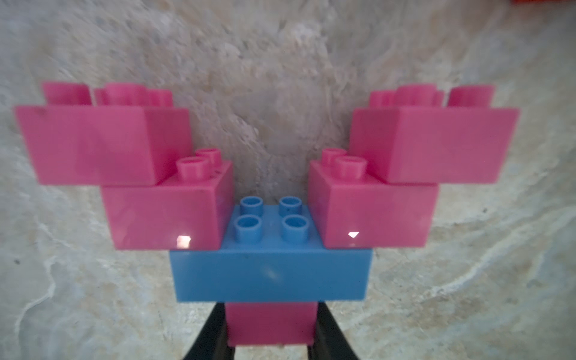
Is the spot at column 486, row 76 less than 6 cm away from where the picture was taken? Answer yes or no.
no

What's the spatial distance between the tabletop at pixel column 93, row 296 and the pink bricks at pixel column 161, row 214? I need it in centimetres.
10.2 cm

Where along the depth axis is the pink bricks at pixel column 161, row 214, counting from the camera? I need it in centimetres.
5.9 cm

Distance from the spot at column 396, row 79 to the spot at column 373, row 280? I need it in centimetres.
9.8 cm

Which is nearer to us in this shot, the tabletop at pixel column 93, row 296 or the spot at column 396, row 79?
the spot at column 396, row 79

